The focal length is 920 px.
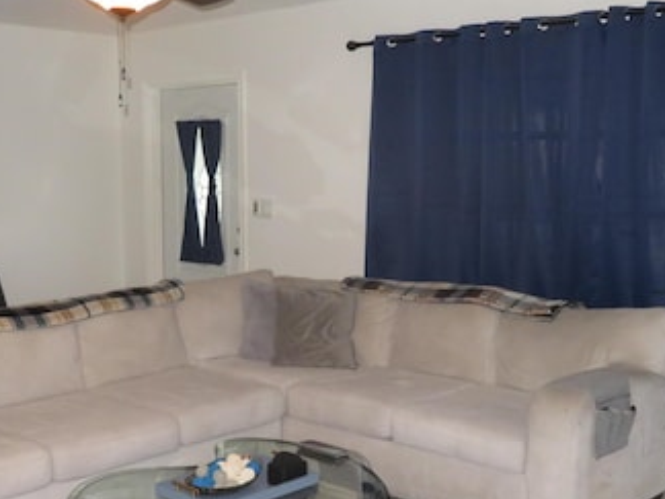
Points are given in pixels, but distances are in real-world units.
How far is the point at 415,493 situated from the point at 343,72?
257 cm

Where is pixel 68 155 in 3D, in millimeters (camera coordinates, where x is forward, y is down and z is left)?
(6412, -667, 1868)

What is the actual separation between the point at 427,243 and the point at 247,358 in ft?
3.78

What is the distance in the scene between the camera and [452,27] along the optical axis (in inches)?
192

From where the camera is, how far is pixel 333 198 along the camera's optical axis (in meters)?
5.48

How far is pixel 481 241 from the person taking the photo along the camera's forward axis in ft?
15.5

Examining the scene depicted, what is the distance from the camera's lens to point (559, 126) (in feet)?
14.6

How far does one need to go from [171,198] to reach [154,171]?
23 centimetres

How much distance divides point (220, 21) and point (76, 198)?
1.64 metres

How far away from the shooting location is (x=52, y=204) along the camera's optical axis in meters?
6.33

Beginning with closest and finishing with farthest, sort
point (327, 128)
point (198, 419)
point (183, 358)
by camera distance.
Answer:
1. point (198, 419)
2. point (183, 358)
3. point (327, 128)

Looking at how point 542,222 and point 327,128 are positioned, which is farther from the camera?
point 327,128

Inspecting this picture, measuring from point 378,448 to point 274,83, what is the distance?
8.68ft

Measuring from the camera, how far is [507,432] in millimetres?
3559

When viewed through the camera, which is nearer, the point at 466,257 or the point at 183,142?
the point at 466,257

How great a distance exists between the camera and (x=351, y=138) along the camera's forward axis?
5372 mm

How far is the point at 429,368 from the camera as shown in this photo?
442cm

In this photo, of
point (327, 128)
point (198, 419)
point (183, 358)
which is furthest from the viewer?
point (327, 128)

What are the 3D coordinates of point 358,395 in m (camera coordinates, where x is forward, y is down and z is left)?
(4.08, 0.65, -0.11)

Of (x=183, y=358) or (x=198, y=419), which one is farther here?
(x=183, y=358)

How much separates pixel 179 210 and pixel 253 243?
811 millimetres

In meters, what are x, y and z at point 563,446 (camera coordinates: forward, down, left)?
(3.38, 0.72, -0.84)

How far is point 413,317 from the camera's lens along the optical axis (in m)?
4.55
